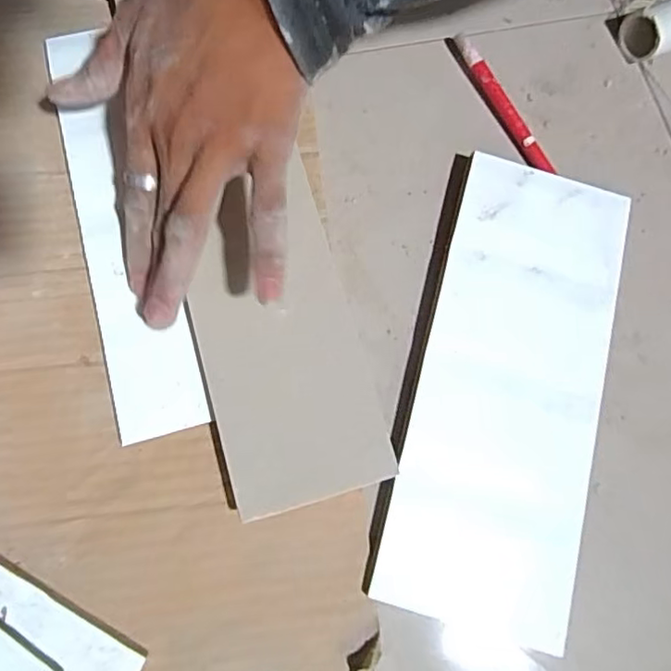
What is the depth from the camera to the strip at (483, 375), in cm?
32.8
